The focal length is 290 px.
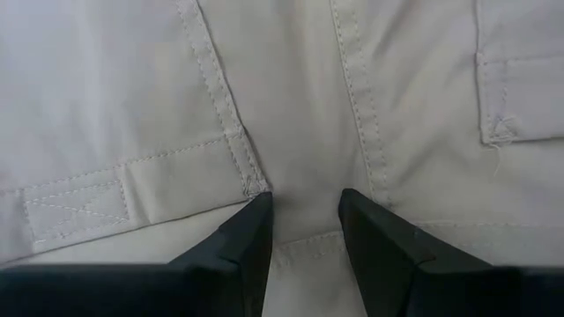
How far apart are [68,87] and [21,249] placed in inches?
2.73

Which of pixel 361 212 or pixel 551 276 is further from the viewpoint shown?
pixel 361 212

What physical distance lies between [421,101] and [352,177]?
0.04m

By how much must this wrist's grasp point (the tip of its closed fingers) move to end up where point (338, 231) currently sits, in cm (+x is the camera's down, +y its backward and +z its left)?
(1.0, -0.3, -1.1)

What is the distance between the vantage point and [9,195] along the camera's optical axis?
0.12 m

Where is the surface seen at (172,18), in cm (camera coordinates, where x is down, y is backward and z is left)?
(-5.3, -10.6, 4.1)

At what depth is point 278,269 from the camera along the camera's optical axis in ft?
0.37

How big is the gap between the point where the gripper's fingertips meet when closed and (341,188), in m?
0.01

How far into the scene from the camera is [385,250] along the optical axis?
0.236 feet

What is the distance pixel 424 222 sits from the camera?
4.21 inches

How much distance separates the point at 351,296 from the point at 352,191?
0.145 ft

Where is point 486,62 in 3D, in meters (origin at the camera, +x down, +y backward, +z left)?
(-0.035, -0.102, -0.074)

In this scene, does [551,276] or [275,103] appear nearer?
[551,276]

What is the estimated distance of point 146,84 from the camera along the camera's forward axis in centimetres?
11.0

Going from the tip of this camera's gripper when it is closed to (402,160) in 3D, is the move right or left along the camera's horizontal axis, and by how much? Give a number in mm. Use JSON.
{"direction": "right", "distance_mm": 34}

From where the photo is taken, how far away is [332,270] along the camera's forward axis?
0.11 meters

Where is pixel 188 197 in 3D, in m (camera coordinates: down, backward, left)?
(0.015, -0.112, 0.037)

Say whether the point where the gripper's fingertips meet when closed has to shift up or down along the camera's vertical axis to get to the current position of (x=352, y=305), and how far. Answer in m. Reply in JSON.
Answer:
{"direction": "down", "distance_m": 0.039}

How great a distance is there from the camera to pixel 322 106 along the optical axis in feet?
0.35

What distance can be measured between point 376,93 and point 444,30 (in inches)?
1.31

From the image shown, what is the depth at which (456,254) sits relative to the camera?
5.9 cm

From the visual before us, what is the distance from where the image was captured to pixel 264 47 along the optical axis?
107 millimetres

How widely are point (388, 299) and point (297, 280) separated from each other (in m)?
0.05
